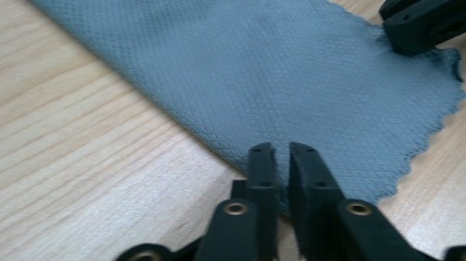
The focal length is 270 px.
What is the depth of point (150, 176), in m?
0.112
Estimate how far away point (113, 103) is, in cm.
12.6
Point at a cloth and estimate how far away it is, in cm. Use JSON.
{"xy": [270, 74], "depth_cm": 13.5}
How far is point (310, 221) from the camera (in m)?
0.073
